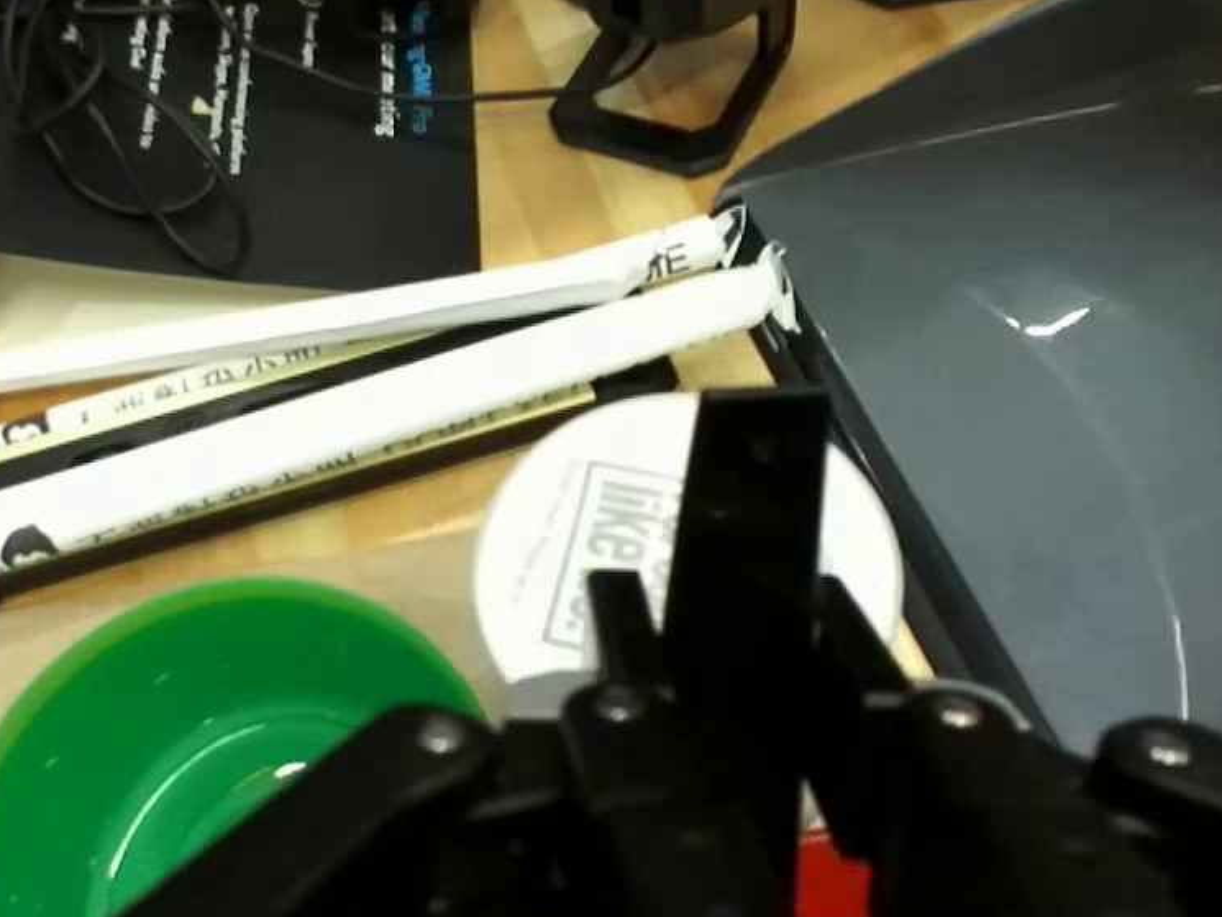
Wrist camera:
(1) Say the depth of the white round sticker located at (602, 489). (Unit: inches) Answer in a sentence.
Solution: Its depth is about 9.2 inches.
